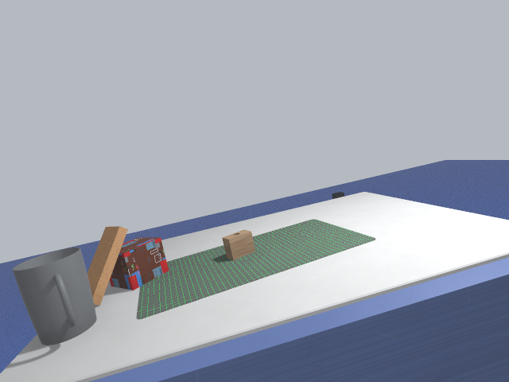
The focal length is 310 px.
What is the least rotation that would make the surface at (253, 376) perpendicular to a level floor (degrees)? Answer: 0 deg
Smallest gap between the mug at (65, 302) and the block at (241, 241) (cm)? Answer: 28 cm
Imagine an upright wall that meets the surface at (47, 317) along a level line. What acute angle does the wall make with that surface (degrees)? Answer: 3 deg
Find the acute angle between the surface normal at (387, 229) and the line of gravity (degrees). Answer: 0 deg
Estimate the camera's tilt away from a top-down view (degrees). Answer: 82 deg
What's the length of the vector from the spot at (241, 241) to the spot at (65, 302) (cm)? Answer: 36 cm
